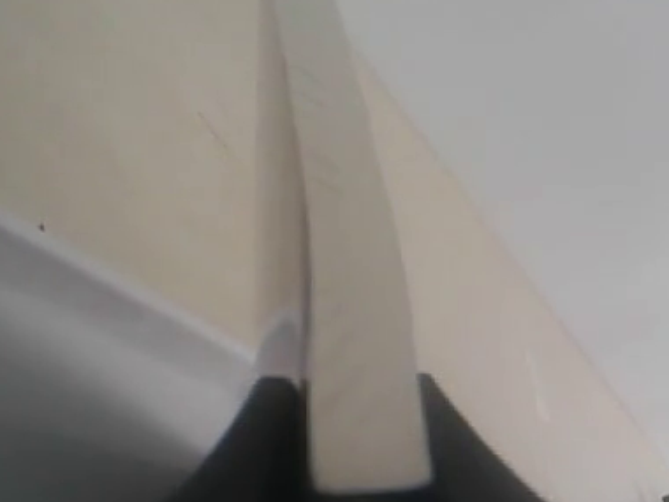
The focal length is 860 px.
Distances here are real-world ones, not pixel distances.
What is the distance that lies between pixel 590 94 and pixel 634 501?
570 millimetres

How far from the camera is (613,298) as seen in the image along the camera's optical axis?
1061 mm

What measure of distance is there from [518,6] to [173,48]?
0.358 meters

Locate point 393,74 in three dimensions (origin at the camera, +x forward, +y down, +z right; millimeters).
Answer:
(715, -146, 49)

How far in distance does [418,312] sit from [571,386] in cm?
47.9

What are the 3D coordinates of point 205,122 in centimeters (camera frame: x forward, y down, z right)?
(40.5, -6.0, -6.0)

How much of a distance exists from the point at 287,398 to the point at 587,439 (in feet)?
3.035

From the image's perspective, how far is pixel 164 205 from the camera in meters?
0.345

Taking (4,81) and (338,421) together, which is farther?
(4,81)

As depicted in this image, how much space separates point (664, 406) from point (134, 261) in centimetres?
119.4

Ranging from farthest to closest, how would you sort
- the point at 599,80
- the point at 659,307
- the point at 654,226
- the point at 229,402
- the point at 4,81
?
the point at 659,307
the point at 654,226
the point at 599,80
the point at 229,402
the point at 4,81

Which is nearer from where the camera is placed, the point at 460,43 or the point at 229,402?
the point at 229,402

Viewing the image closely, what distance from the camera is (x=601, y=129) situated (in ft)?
2.635

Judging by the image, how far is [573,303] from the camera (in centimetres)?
105.6

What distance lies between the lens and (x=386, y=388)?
0.290 ft

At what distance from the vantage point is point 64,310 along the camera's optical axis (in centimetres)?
26.5

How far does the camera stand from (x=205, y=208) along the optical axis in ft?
1.224

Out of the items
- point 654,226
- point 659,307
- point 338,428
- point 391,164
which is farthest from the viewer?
point 659,307

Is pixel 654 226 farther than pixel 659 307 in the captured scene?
No

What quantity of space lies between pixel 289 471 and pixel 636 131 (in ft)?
2.578

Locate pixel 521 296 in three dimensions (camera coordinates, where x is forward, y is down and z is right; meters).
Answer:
(0.945, 0.050, 0.205)

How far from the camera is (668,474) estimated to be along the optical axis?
4.939ft

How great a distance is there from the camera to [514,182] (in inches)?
33.52
